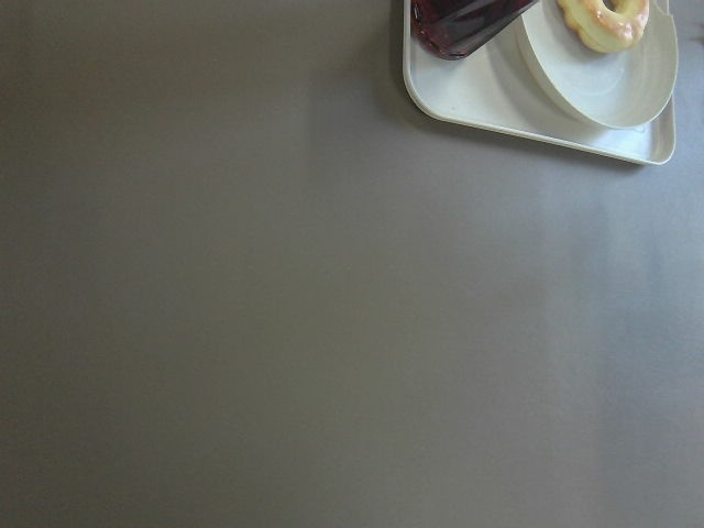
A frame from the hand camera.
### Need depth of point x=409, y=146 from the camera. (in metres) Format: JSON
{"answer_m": 0.389}

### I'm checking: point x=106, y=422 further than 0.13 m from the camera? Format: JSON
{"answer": true}

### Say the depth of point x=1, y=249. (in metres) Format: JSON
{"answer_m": 0.276}

